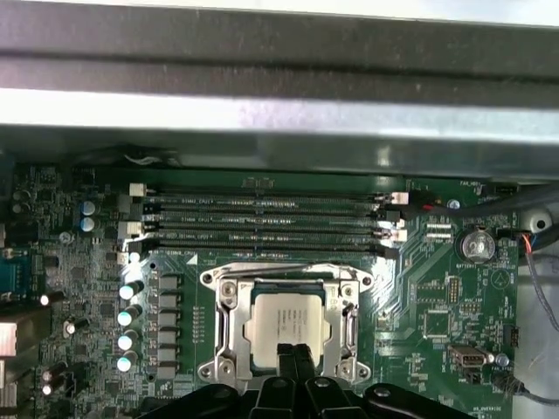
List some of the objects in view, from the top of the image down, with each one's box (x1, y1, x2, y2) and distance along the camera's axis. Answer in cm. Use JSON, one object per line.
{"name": "green motherboard", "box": [3, 165, 519, 419], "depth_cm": 20.9}
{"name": "black memory slot", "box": [148, 185, 390, 203], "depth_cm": 19.9}
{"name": "silver capacitor", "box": [79, 201, 97, 216], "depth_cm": 19.1}
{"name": "silver capacitor", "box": [79, 216, 98, 232], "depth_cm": 19.0}
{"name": "black memory slot", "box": [151, 230, 373, 246], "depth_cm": 20.3}
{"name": "black cable", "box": [525, 253, 559, 332], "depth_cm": 22.6}
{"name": "metal CPU socket bracket", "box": [197, 263, 373, 389], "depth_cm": 19.6}
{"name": "silver capacitor", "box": [117, 305, 143, 326], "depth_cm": 19.2}
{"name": "silver capacitor", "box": [65, 318, 90, 335], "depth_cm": 18.7}
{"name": "silver capacitor", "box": [117, 329, 139, 351], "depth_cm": 19.4}
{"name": "silver capacitor", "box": [117, 350, 138, 373], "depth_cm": 19.2}
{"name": "silver capacitor", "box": [495, 354, 510, 367], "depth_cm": 21.0}
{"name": "silver capacitor", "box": [42, 361, 68, 382], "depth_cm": 19.2}
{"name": "black cable", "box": [492, 373, 559, 407], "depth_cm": 20.6}

